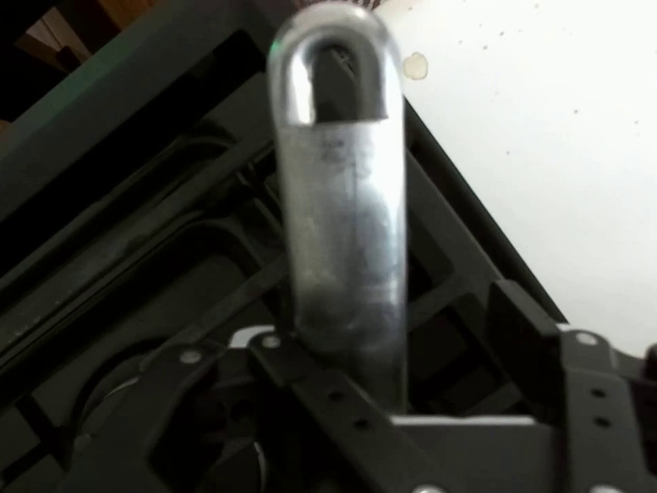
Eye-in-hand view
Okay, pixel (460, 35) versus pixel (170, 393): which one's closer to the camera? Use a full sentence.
Of pixel (170, 393) and pixel (460, 35), the one nearer the lens is pixel (170, 393).
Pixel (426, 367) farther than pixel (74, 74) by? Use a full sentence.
Seen from the camera, pixel (426, 367) lies further off than pixel (74, 74) by about 0.045 meters.
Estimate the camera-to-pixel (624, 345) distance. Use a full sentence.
From the lens, pixel (624, 345) is about 0.257 meters away.
